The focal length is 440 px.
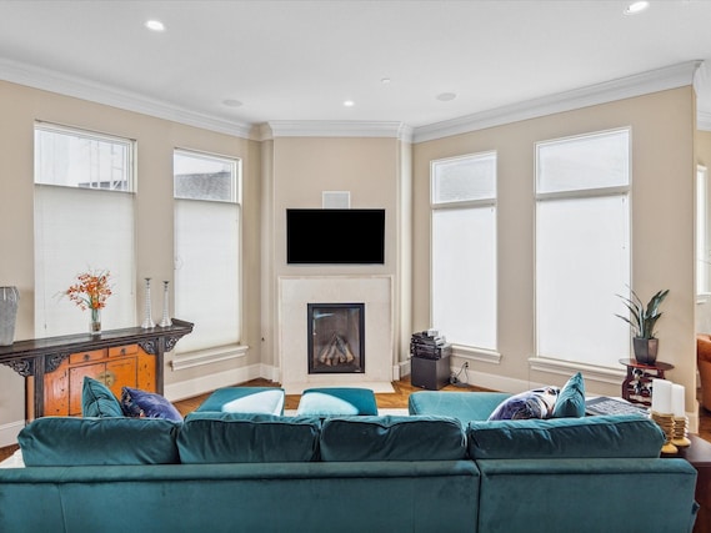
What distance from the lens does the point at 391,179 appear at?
5081mm

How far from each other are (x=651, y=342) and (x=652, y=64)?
223cm

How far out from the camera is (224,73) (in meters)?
3.64

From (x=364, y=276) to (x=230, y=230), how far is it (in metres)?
1.60

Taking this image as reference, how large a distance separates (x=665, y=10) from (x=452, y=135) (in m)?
2.46

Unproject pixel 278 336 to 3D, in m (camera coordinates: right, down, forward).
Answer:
(-0.90, 0.81, 5.08)

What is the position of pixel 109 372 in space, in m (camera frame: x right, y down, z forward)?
(-2.00, 0.86, 3.53)

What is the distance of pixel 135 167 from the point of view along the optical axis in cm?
416

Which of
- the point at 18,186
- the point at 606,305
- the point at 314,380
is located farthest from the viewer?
the point at 314,380

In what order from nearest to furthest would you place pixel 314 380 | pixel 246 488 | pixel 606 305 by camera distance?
pixel 246 488
pixel 606 305
pixel 314 380

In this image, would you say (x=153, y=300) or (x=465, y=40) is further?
(x=153, y=300)

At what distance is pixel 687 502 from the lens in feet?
5.59

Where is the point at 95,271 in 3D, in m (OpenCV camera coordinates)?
(-2.33, 0.04, 3.89)

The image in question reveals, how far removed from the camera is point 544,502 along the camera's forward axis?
5.45ft

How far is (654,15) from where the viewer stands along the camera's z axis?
287cm

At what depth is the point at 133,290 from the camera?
13.6 feet

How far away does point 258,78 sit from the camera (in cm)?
376

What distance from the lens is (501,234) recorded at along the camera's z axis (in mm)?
4793

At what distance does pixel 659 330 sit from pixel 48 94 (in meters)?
5.49

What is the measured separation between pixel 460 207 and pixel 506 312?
1.27 meters

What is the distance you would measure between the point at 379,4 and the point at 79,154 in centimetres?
290

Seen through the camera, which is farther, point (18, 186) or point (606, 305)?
point (606, 305)

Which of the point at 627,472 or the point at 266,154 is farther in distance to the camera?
the point at 266,154
